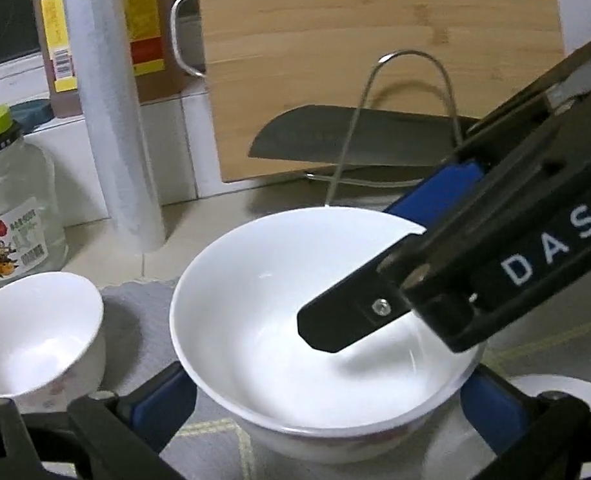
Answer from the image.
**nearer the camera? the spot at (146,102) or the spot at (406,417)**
the spot at (406,417)

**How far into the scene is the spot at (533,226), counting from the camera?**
3.2 inches

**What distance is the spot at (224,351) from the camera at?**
7.0 inches

